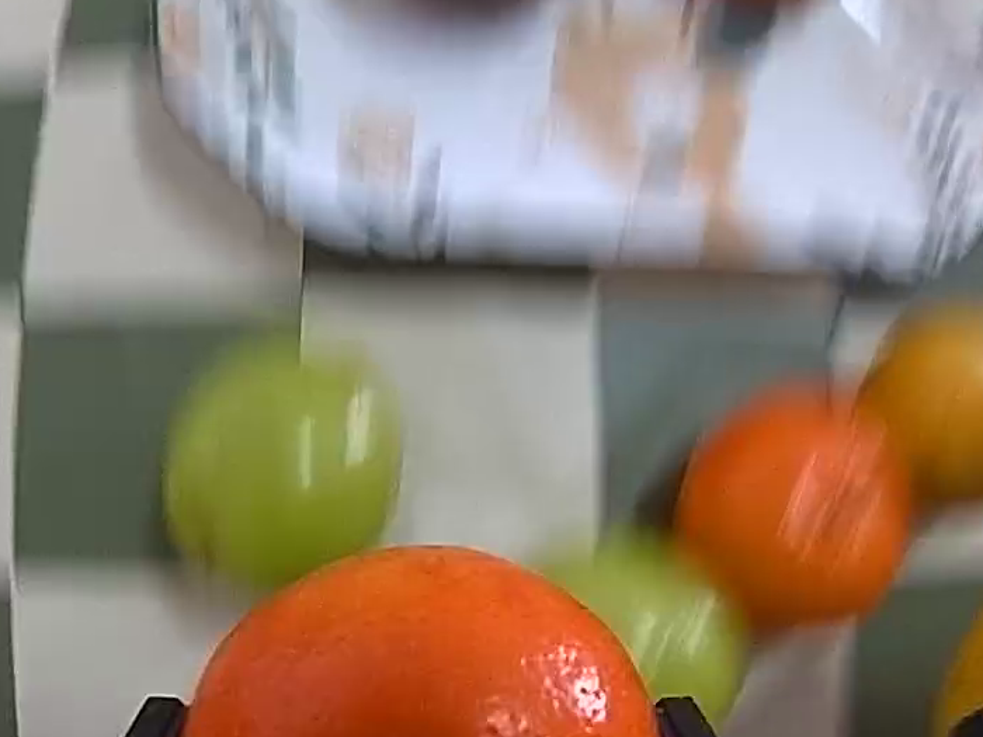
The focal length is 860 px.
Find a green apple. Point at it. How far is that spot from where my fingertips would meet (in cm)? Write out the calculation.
Where the fingertips would meet: at (415, 703), depth ≈ 13.1 cm
Green apple: at (280, 447), depth ≈ 18.2 cm
Ahead = object depth − fingertip depth = 18.2 − 13.1 = 5.1 cm
Right of the fingertips ≈ -2.9 cm
Down from the fingertips ≈ -4.2 cm
Distance = √(ahead² + right² + down²) = √(5.1² + (-2.9)² + (-4.2)²) = 7.2 cm
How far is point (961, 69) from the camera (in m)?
0.23
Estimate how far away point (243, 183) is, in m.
0.23
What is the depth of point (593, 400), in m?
0.23
